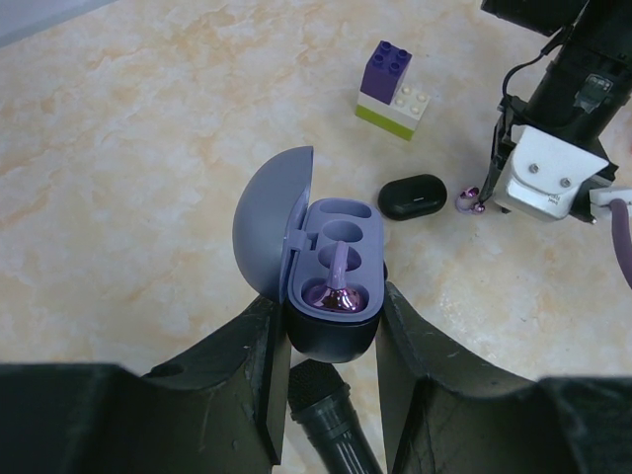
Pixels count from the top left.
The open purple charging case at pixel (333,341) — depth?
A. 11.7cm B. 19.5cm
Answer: A
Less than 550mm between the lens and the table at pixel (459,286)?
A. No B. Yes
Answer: B
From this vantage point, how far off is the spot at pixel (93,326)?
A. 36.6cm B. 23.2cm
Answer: A
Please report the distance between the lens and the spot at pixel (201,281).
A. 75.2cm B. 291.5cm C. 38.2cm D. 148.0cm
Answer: C
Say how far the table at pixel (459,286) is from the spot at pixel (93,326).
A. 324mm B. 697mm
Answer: A
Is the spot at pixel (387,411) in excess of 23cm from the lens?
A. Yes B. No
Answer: B
